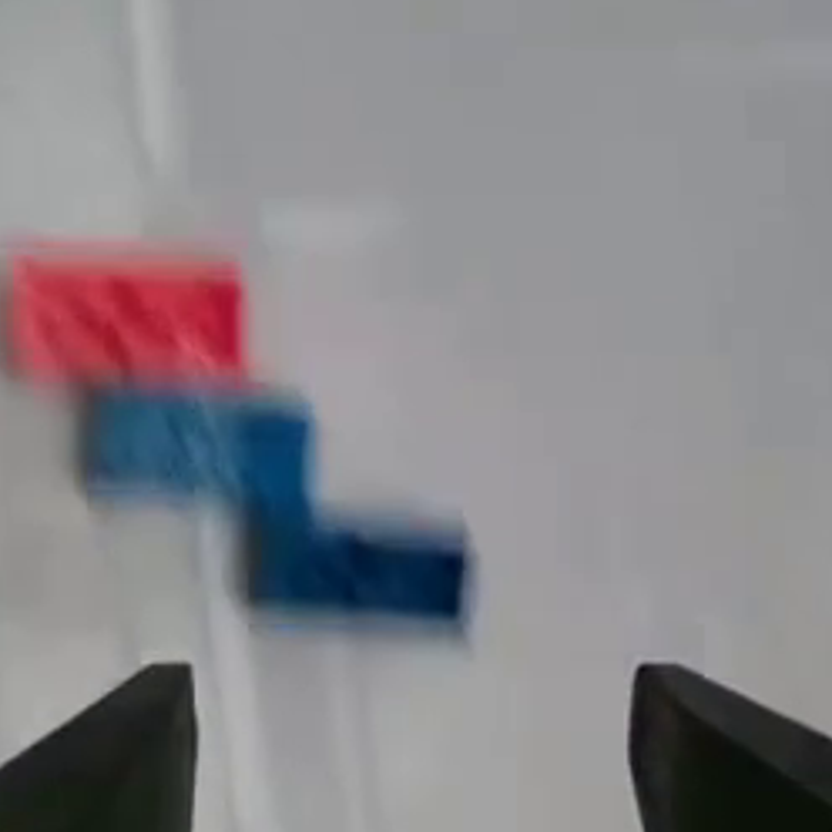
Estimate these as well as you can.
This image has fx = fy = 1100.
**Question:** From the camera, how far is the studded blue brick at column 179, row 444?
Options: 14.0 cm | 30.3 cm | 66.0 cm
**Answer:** 30.3 cm

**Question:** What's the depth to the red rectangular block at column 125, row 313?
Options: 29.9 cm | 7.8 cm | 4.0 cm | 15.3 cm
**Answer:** 29.9 cm

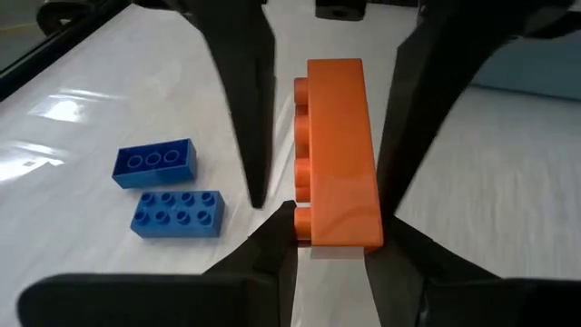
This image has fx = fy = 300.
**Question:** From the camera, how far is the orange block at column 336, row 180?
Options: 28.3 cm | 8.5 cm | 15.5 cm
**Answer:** 8.5 cm

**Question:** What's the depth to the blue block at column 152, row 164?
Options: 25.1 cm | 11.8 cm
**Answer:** 25.1 cm

